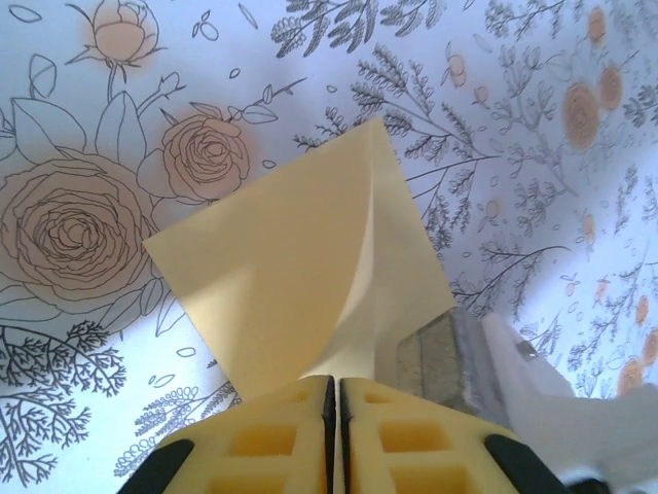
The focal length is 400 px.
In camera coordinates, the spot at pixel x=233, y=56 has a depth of 12.6 cm.
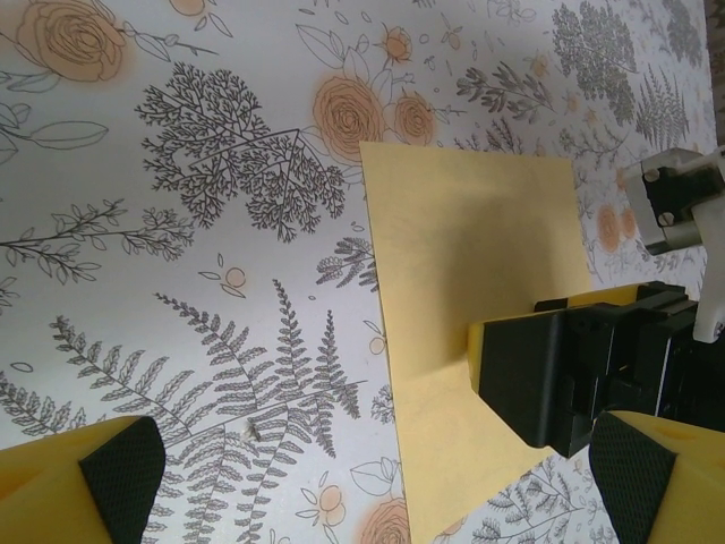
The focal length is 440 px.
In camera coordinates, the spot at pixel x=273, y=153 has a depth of 17.7 cm.
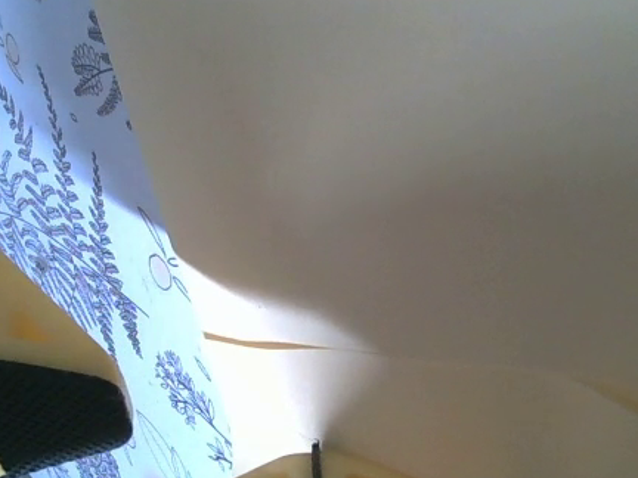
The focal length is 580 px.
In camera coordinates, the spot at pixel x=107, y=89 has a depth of 11.1 cm.
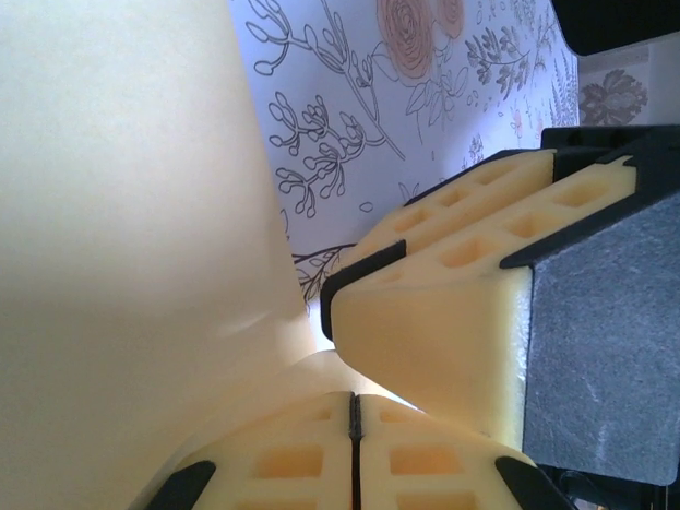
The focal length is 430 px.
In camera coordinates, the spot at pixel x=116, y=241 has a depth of 7.0 cm.
